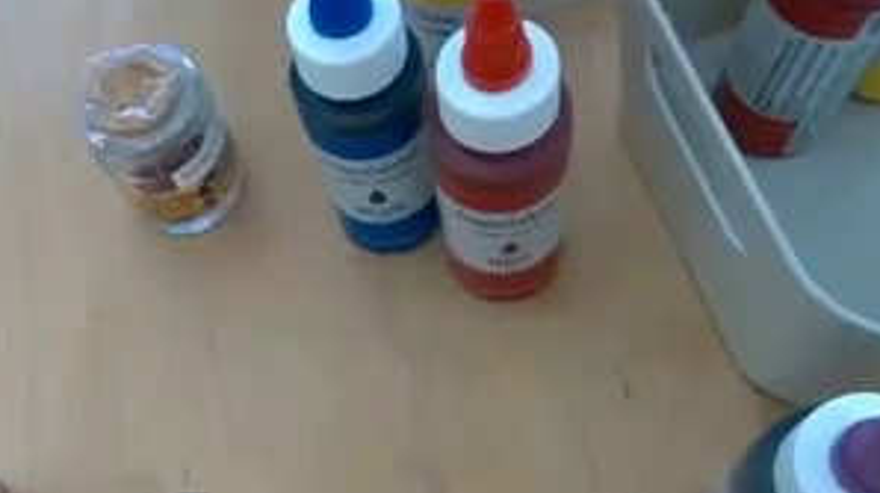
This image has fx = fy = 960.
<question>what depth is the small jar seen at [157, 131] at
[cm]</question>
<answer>Looks like 27.5 centimeters.</answer>
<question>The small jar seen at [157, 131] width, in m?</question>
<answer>0.037 meters wide.</answer>
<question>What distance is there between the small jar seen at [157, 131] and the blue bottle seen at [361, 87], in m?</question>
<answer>About 0.074 meters.</answer>
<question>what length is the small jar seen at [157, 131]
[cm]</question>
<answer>I'd guess 6.2 centimeters.</answer>
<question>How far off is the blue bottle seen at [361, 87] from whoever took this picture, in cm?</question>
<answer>It's 22.7 centimeters away.</answer>
